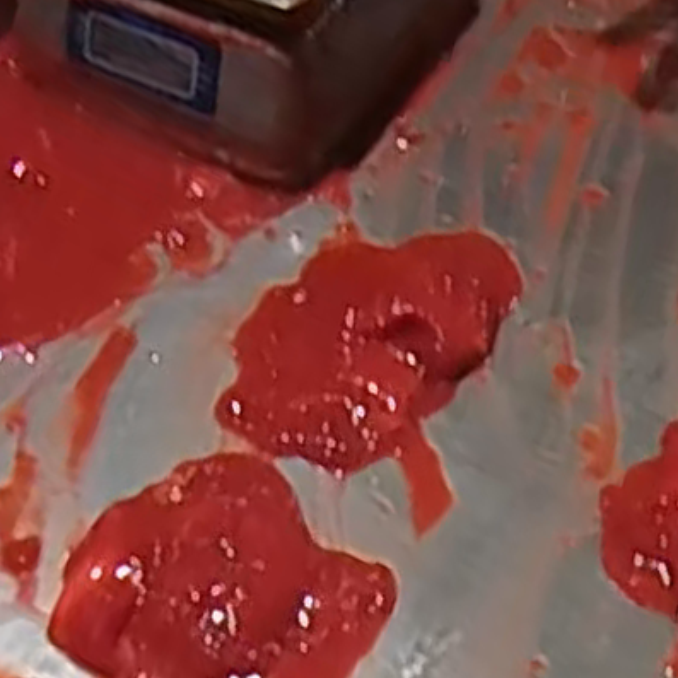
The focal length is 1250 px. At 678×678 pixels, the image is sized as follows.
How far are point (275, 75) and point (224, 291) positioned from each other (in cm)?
13.3

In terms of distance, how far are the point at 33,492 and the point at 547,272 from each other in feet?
1.04

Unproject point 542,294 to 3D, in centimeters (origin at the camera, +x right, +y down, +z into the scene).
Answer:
(11.8, -2.6, 72.9)

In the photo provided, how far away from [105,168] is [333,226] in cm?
15.8

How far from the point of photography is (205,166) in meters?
0.81

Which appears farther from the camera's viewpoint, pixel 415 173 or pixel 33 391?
pixel 415 173

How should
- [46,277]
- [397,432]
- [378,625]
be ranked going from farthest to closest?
1. [46,277]
2. [397,432]
3. [378,625]

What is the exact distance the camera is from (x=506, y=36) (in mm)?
869

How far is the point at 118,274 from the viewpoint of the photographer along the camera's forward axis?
0.76m

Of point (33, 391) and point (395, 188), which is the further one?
point (395, 188)

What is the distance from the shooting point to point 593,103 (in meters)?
0.82

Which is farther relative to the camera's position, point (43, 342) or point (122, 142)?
point (122, 142)

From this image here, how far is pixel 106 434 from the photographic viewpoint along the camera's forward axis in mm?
685

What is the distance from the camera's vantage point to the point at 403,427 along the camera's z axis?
66.9 centimetres

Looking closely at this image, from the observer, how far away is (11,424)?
2.272 ft

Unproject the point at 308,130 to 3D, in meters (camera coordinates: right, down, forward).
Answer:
(-0.019, -0.130, 0.782)

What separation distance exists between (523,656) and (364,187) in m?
0.33

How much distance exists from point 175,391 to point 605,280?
257 millimetres

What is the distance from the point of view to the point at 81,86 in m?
0.83

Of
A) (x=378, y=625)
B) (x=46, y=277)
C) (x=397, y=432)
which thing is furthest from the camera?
(x=46, y=277)

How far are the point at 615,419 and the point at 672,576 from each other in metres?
0.10

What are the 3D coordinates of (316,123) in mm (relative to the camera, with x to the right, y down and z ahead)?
(-14, -135, 785)

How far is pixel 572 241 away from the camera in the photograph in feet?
2.47
